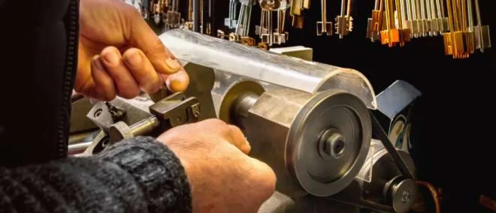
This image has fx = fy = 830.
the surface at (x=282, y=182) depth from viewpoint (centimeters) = 75.7
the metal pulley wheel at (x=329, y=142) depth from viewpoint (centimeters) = 75.0
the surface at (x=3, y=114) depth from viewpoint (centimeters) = 53.7
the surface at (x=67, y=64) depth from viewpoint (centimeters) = 55.8
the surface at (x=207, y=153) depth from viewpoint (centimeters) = 64.4
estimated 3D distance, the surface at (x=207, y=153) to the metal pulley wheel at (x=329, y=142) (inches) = 5.9
